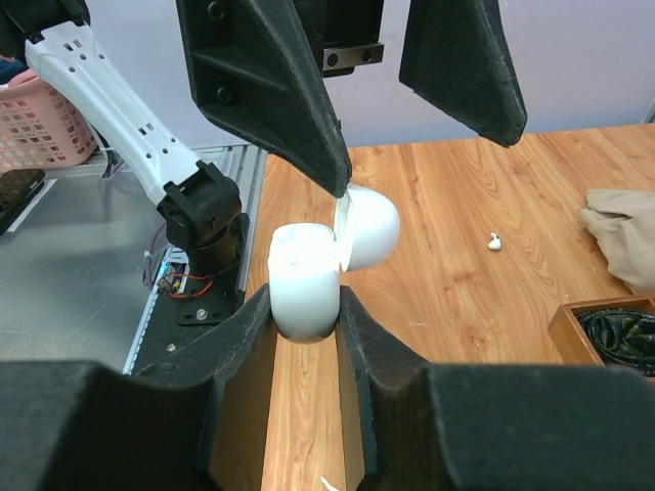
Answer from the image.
the surface at (207,357) depth estimate (cm): 8.1
the surface at (110,268) depth estimate (cm): 56.9
the surface at (331,20) depth estimate (cm): 18.5
the surface at (259,303) depth estimate (cm): 12.3
the surface at (345,187) depth estimate (cm): 12.2
the surface at (335,190) depth estimate (cm): 12.4
